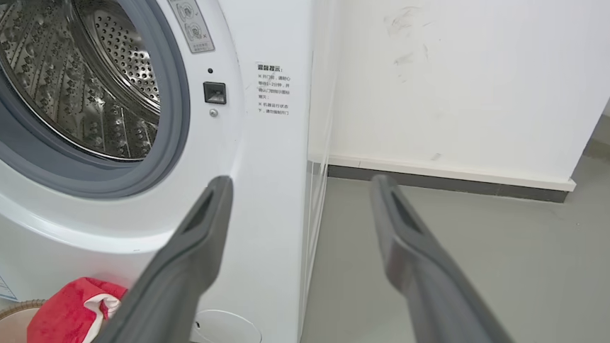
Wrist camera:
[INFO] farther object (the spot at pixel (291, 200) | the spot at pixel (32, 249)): the spot at pixel (32, 249)
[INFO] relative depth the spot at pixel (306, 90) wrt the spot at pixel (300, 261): -5.0 inches
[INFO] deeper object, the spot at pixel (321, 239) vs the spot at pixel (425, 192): the spot at pixel (425, 192)
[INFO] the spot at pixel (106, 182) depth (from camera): 17.6 inches
